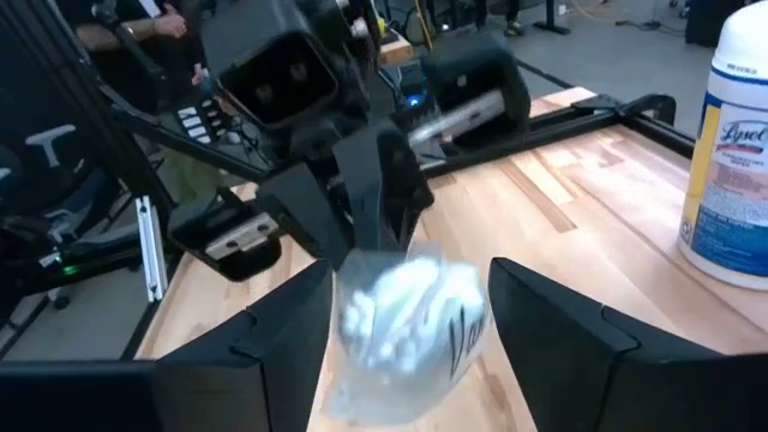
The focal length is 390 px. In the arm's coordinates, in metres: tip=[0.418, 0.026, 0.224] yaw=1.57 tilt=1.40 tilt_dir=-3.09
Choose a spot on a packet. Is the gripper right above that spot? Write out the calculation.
Packet: pixel (408, 318)
Where the gripper would land: (420, 281)
Error right in the image ≈ -0.005 m
Error up in the image ≈ -0.010 m
Image right, in the arm's axes = (cos(yaw), sin(yaw)) = (cos(1.57), sin(1.57)) = (0.001, 1.000)
Image up, in the arm's axes = (-sin(yaw), cos(yaw)) = (-1.000, 0.001)
Move = error right × image right + error up × image up = -0.005 × (0.001, 1.000) + (-0.010) × (-1.000, 0.001) = (0.010, -0.005) m
New position = tip + move = (0.418, 0.026) + (0.010, -0.005) = (0.428, 0.021) m
Length of the move = √(0.010² + (-0.005)²) = 0.011 m
Lined up (within 0.02 m)? 0.011 < 0.02, so yes
